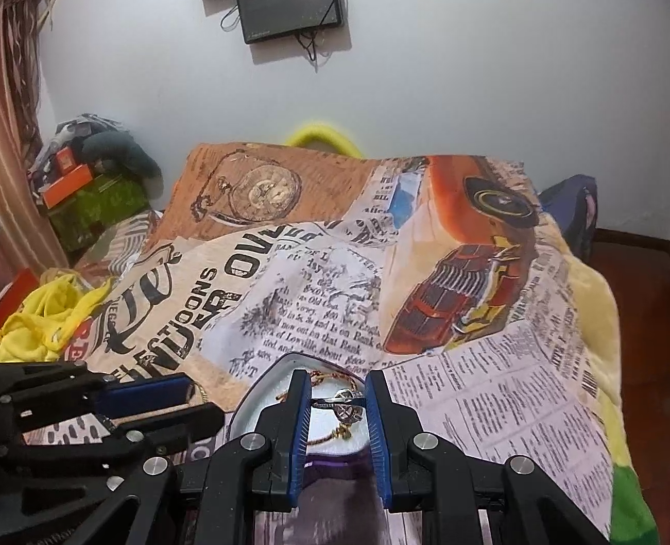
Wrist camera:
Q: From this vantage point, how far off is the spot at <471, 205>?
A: Maybe 0.503 metres.
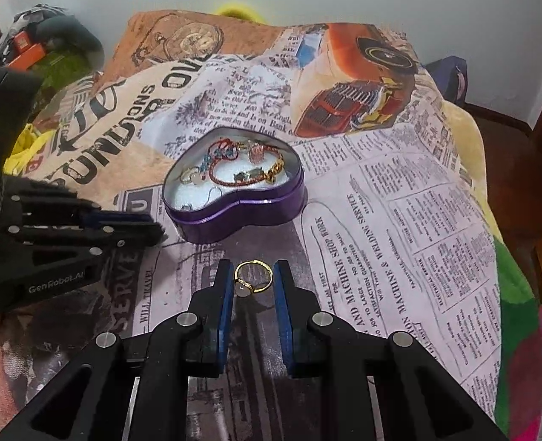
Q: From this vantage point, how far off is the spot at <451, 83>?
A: Maybe 0.897 metres.
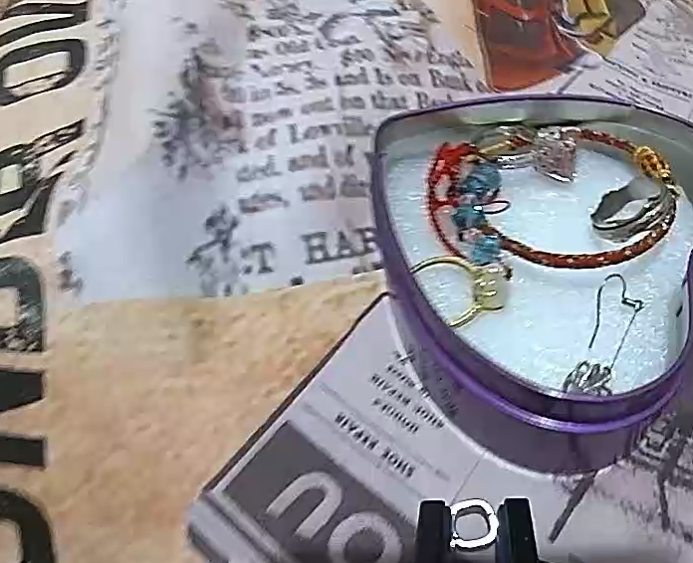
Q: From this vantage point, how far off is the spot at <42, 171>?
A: Maybe 0.184 metres.
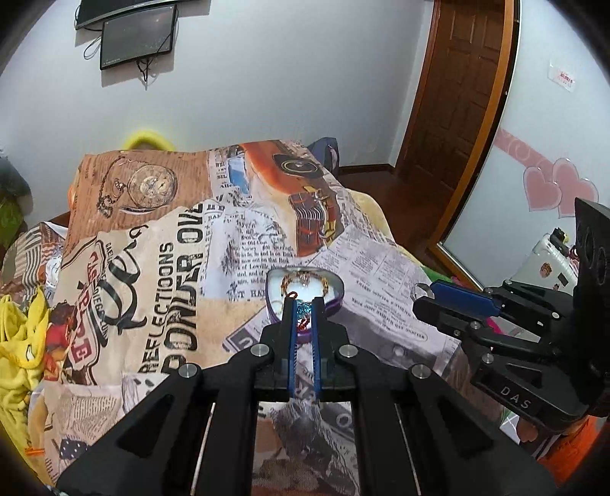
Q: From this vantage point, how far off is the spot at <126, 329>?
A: Maybe 0.207 metres.
